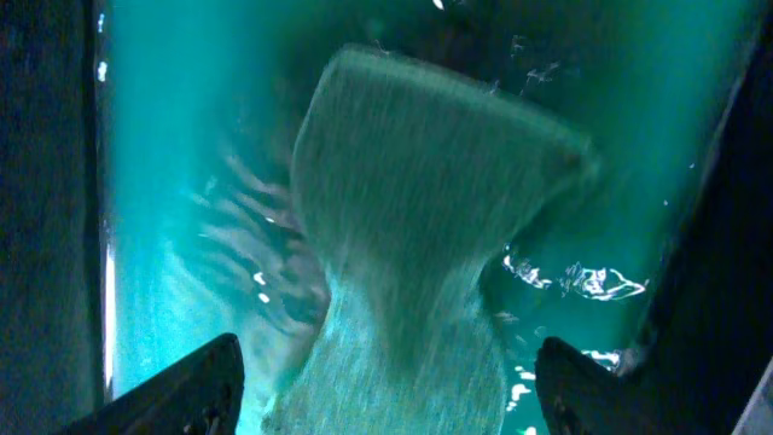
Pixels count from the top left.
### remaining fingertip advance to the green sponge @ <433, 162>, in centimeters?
Around 2.1cm forward.

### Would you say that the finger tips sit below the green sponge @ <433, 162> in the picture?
Yes.

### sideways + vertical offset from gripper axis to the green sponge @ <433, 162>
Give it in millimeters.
You'd move 11mm right and 42mm up.

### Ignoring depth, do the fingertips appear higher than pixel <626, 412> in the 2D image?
Yes.

